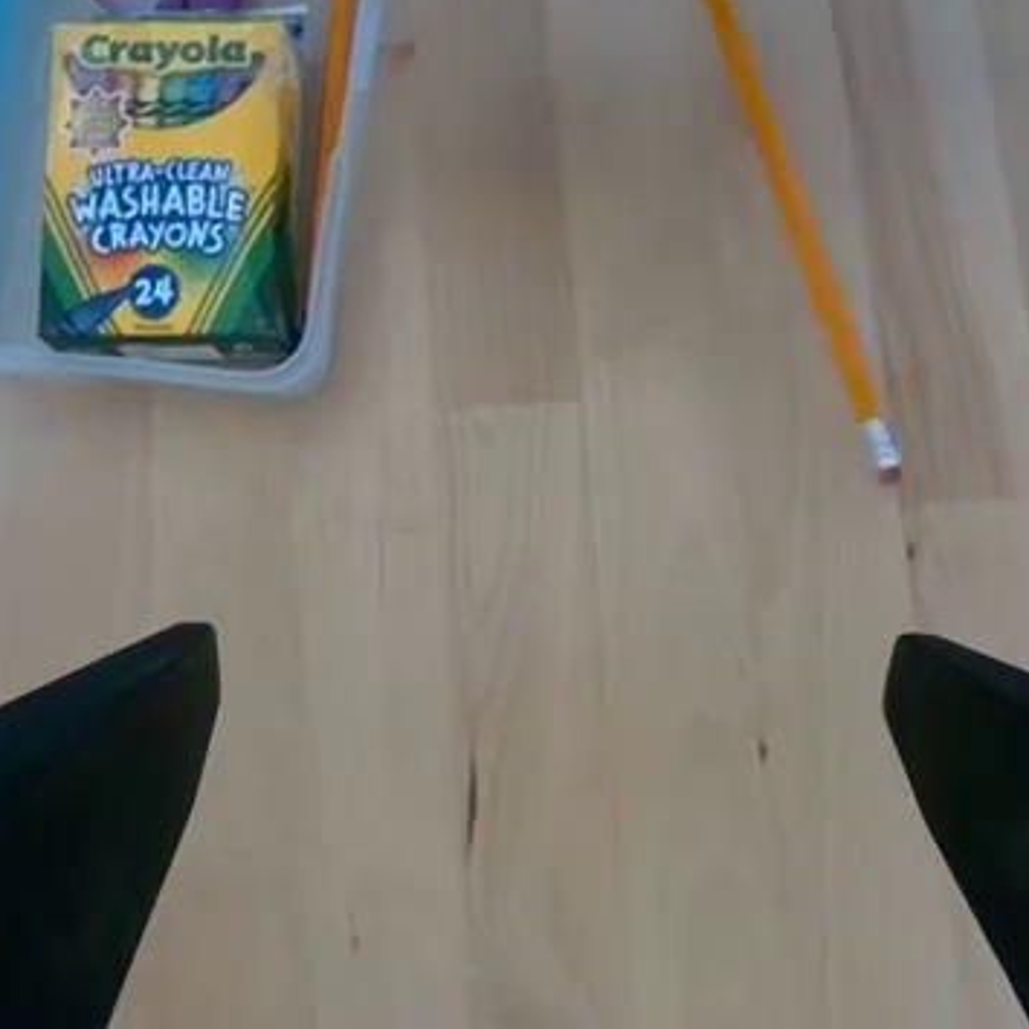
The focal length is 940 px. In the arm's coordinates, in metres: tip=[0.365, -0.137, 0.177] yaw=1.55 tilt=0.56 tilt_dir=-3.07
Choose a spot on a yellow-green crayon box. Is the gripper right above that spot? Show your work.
Yellow-green crayon box: at (175, 91)
Spot straight below the gripper: (541, 704)
Gap right in the picture ≈ -0.106 m
Gap up in the picture ≈ 0.178 m
Picture right, in the arm's axes = (cos(yaw), sin(yaw)) = (cos(1.55), sin(1.55)) = (0.021, 1.000)
Picture up, in the arm's axes = (-sin(yaw), cos(yaw)) = (-1.000, 0.021)
Move = gap right × picture right + gap up × picture up = -0.106 × (0.021, 1.000) + 0.178 × (-1.000, 0.021) = (-0.180, -0.102) m
Target = tip + move = (0.365, -0.137) + (-0.180, -0.102) = (0.185, -0.239) m
Length of the move = √((-0.180)² + (-0.102)²) = 0.207 m
Lined up (within 0.02 m)? 0.207 ≥ 0.02, so no
